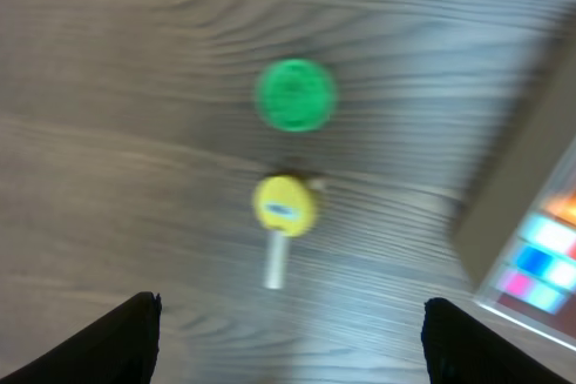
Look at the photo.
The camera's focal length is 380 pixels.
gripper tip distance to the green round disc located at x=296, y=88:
0.202m
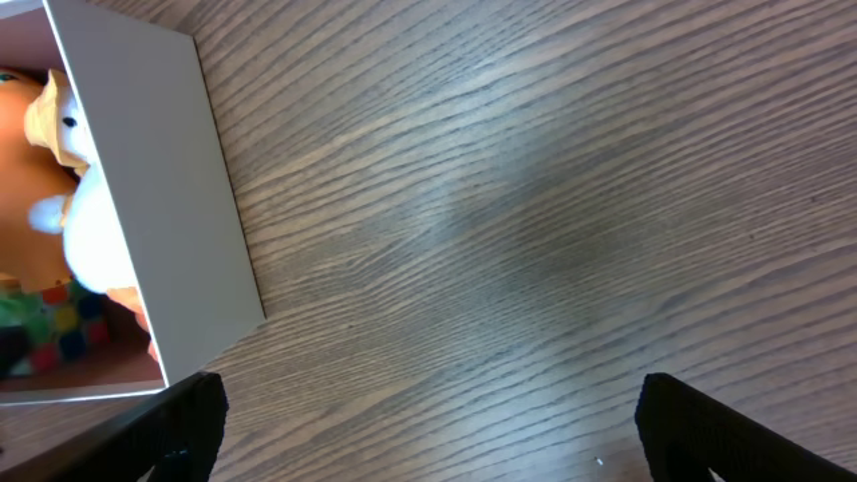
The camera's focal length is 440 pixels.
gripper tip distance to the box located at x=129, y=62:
0.223m
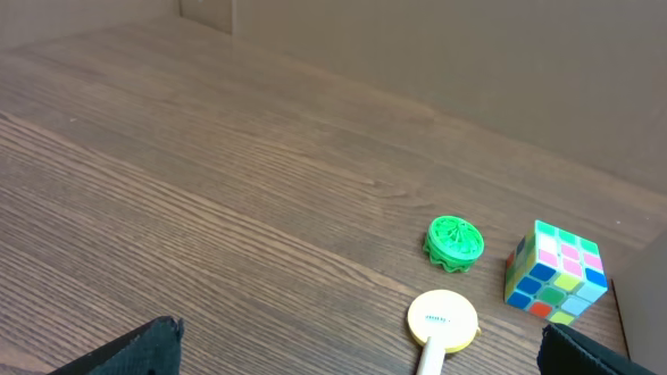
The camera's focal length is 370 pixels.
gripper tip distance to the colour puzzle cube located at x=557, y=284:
0.250m
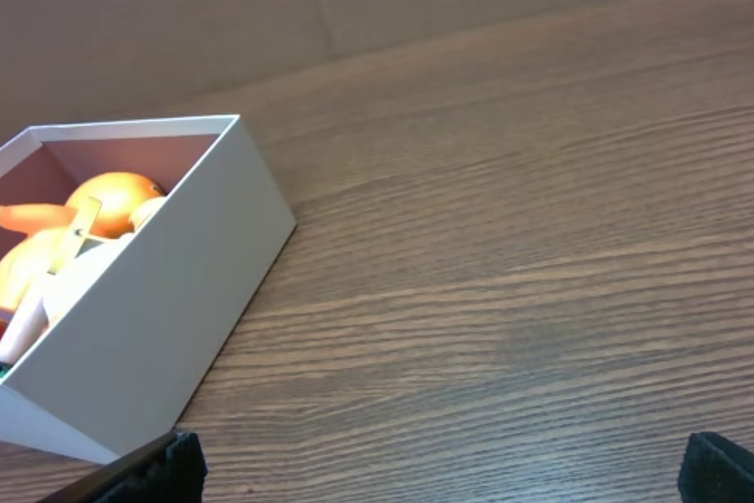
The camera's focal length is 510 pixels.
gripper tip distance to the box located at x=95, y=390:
0.202m
